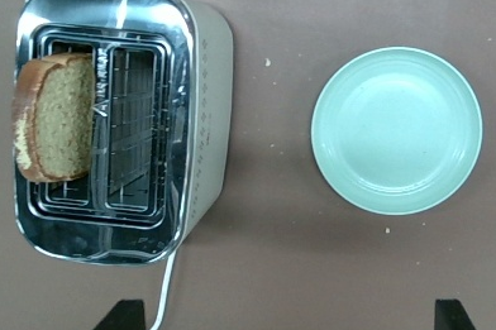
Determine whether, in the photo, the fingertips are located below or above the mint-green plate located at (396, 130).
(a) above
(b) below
(b) below
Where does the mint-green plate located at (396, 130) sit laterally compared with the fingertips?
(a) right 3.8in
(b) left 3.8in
(a) right 3.8in
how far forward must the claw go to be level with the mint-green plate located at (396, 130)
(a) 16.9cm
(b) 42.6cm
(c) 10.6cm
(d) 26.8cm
(b) 42.6cm
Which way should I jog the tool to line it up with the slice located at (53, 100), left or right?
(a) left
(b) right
(a) left
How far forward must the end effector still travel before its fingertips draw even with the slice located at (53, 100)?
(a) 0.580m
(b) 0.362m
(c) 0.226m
(c) 0.226m
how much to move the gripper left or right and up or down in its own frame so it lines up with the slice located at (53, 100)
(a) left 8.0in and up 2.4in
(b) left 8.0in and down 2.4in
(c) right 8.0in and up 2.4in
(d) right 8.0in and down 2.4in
(a) left 8.0in and up 2.4in
